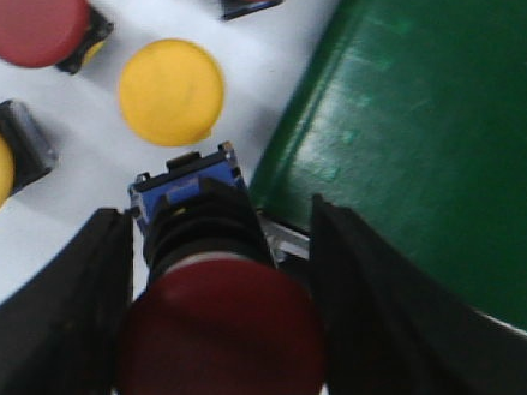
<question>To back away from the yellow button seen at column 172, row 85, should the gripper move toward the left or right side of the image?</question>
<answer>Right</answer>
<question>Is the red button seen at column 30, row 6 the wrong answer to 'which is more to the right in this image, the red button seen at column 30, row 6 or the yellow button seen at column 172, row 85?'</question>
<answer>Yes</answer>
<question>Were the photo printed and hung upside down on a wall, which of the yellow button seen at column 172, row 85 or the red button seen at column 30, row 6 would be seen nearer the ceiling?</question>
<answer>The yellow button</answer>
